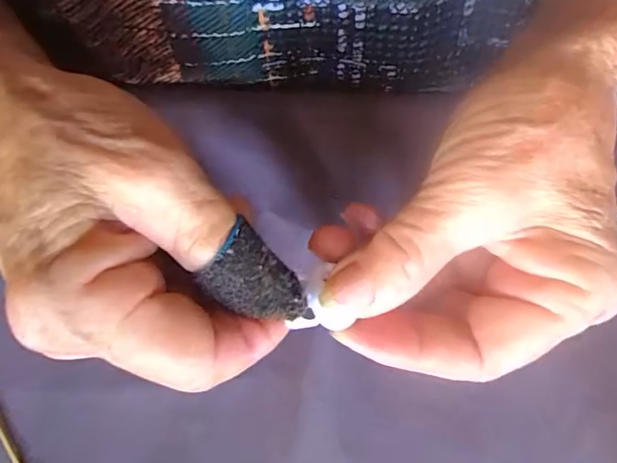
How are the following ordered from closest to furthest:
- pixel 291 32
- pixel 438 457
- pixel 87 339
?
pixel 87 339, pixel 438 457, pixel 291 32

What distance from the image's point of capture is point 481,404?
0.604ft

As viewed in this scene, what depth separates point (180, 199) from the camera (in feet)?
0.393

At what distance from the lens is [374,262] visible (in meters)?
0.135

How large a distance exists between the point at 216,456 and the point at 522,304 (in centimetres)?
12.1

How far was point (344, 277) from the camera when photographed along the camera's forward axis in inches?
5.42

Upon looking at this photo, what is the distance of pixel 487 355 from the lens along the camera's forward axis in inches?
5.32

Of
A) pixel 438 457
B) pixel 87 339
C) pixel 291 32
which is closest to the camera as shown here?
pixel 87 339

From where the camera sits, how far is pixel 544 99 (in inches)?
5.22

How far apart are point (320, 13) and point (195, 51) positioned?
0.058m

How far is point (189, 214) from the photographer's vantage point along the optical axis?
4.78 inches

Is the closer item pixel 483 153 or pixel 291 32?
pixel 483 153

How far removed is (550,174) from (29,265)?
0.453 feet

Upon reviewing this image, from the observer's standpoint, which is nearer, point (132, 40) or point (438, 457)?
point (438, 457)

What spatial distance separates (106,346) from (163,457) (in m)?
0.082

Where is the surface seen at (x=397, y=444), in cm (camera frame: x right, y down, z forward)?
(3.4, 8.1, 17.8)

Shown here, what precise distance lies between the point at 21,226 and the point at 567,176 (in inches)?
5.74

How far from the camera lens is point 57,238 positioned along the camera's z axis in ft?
0.360

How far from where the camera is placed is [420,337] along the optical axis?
0.454 ft

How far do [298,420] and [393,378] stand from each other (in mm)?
40

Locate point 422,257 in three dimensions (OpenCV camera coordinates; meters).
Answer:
(0.033, 0.007, 0.131)

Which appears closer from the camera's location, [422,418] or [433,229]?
[433,229]

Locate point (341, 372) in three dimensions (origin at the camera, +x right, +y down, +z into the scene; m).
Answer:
(0.013, 0.055, 0.180)
